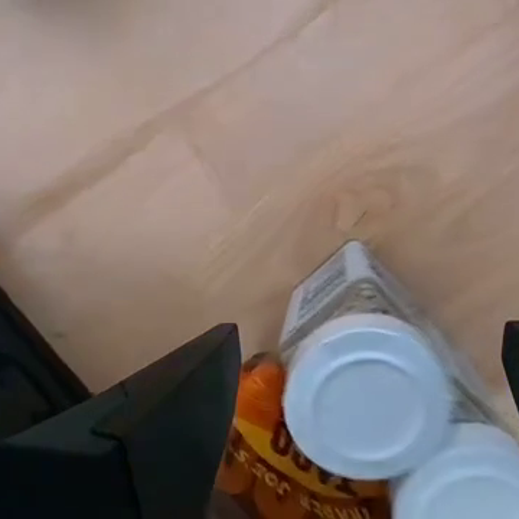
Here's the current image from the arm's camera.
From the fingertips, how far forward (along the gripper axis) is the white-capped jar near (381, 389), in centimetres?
Approx. 0.9 centimetres.

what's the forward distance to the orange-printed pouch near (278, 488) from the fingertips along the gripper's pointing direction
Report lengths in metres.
Around 0.009 metres forward.

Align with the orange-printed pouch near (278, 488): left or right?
Going by the photo, left.

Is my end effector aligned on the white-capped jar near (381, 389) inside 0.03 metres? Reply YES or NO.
YES

